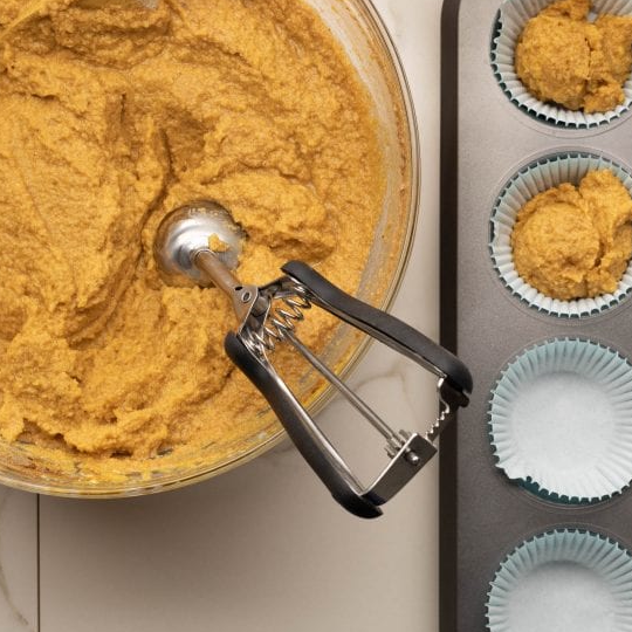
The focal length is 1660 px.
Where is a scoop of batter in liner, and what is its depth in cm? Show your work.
Position in the image: (576, 238)
Opposite edges: (529, 284), (626, 190)
Span in pixels = √((626 − 529)² + (284 − 190)²) = 135 px
Actual span ≈ 5.9 cm
Depth = focal length × actual span ÷ span in pixels = 1660 × 5.9 ÷ 135 = 72.5 cm
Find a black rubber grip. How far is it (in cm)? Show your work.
Position in the image: (384, 330)
Opposite edges: (286, 265), (471, 385)
Span in pixels = √((471 − 286)² + (385 − 265)²) = 221 px
Actual span ≈ 8.1 cm
Depth = focal length × actual span ÷ span in pixels = 1660 × 8.1 ÷ 221 = 60.8 cm
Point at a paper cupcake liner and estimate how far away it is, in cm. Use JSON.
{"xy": [571, 613], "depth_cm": 74.5}
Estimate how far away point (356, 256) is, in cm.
70.1
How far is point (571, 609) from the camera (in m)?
0.75
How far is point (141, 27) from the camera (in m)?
0.68
